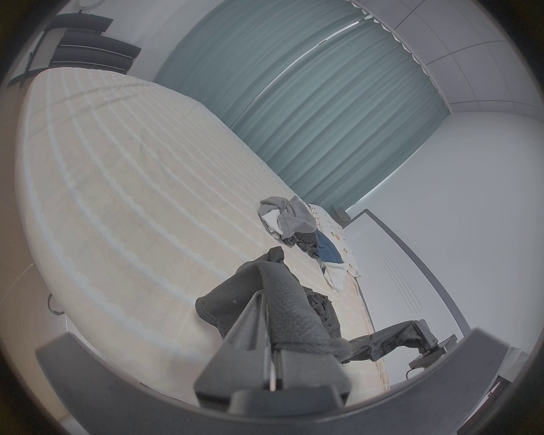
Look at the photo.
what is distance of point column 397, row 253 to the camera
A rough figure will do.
79cm

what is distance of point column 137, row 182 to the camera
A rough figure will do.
23cm

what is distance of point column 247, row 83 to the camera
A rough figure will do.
129cm

